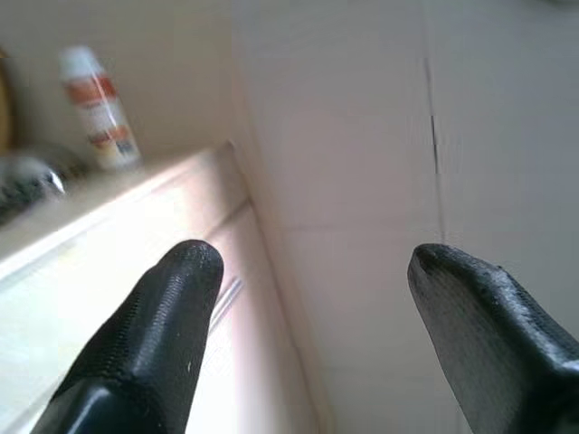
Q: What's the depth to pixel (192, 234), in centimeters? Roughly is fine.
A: I'd estimate 35cm.
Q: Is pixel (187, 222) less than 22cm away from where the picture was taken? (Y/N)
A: N
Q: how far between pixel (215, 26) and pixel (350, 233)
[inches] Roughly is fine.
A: They're about 11in apart.
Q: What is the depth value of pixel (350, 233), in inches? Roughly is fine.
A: 18in.
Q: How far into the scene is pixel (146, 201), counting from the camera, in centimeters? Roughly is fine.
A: Pixel (146, 201) sits about 30cm away.
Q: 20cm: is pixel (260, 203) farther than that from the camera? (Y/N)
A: Y
